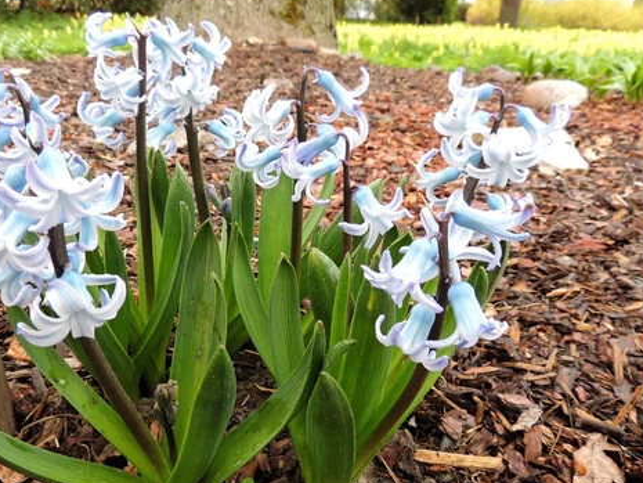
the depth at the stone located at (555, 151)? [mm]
889 mm
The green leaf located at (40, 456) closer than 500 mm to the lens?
Yes
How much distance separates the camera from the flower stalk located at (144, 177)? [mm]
438 mm
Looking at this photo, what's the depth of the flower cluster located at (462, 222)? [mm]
306 mm
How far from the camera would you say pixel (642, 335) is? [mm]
533 mm
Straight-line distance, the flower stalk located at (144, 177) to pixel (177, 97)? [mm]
49 mm
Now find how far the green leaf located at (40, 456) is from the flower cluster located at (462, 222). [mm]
186 mm
